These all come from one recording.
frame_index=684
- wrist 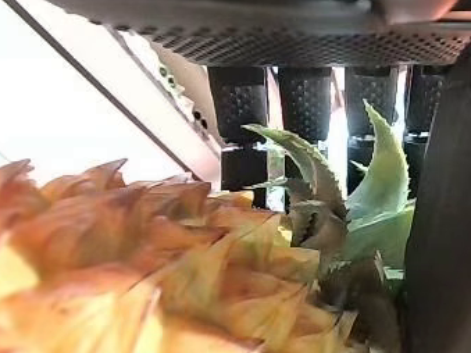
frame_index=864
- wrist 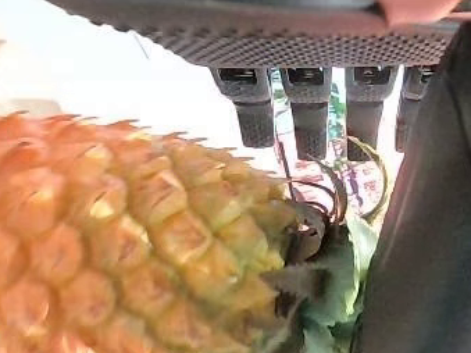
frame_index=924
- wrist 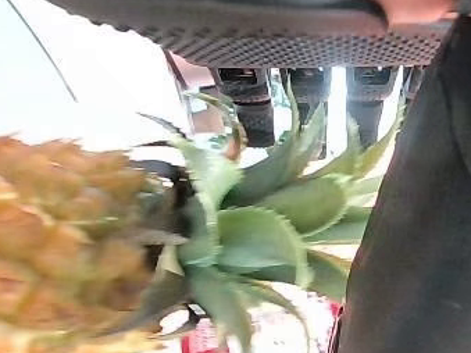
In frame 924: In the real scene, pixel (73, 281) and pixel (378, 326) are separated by 8.1 centimeters, point to point.
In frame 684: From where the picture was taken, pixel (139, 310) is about 7.4 centimeters away.
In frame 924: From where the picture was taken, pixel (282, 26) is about 6.8 centimeters away.
